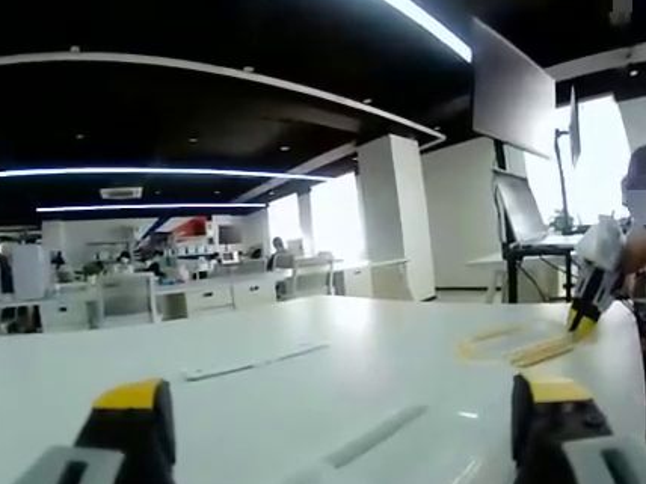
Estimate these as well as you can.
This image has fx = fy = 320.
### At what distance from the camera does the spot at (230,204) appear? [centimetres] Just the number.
658

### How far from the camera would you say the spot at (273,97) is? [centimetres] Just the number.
356

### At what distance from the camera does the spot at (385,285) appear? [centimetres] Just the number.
452

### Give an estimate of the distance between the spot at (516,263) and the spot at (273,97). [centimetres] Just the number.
346

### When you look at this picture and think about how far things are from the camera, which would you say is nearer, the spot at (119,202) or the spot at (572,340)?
spot at (572,340)

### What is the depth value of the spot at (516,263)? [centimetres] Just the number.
91

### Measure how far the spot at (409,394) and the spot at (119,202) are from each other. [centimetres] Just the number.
711

